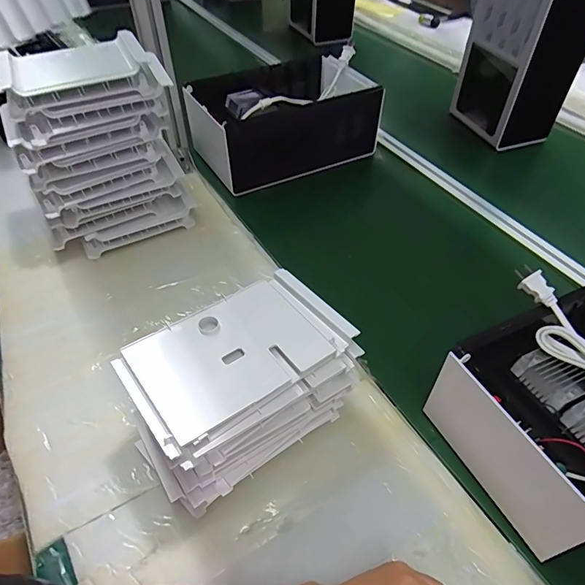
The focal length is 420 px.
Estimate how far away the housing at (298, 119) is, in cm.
86.7
